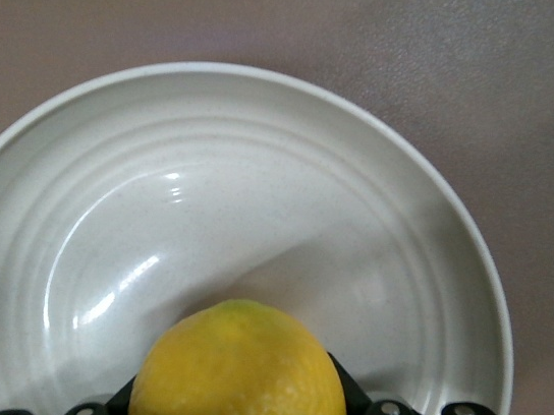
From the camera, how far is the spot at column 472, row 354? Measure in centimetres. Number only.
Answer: 12.6
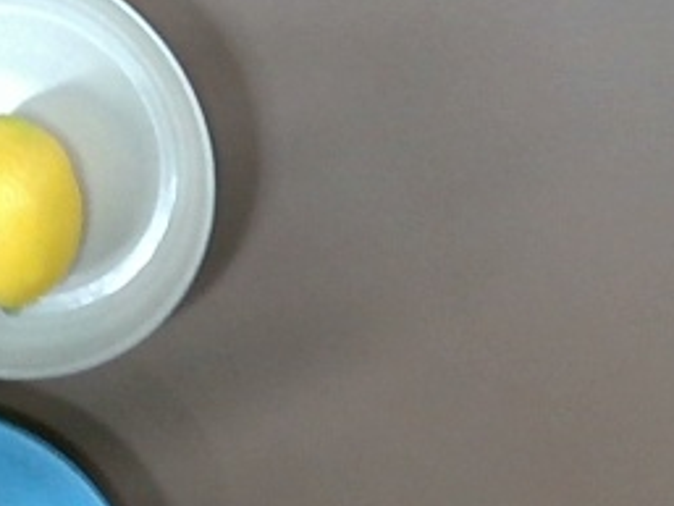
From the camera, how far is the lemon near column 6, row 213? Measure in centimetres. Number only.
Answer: 40.8
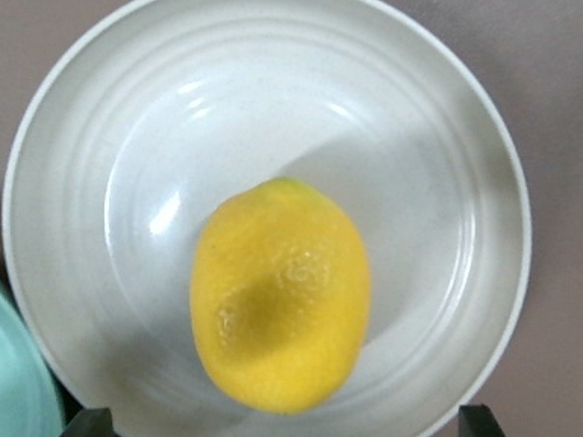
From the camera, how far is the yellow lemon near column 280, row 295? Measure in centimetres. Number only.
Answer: 17.7
